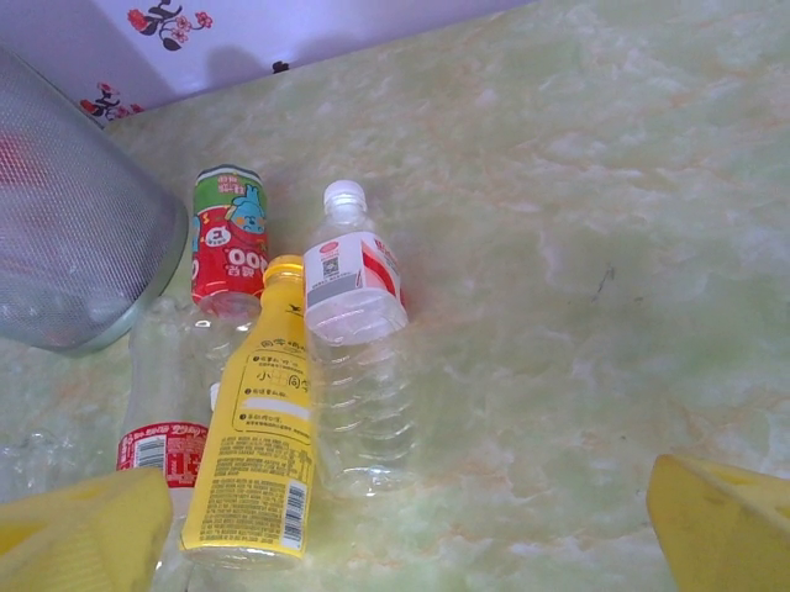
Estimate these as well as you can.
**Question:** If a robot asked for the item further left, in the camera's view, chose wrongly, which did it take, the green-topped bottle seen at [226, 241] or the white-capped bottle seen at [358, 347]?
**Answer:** the white-capped bottle

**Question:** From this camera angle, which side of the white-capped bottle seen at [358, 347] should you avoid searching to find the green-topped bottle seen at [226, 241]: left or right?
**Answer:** right

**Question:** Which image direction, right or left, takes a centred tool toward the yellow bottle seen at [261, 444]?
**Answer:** left

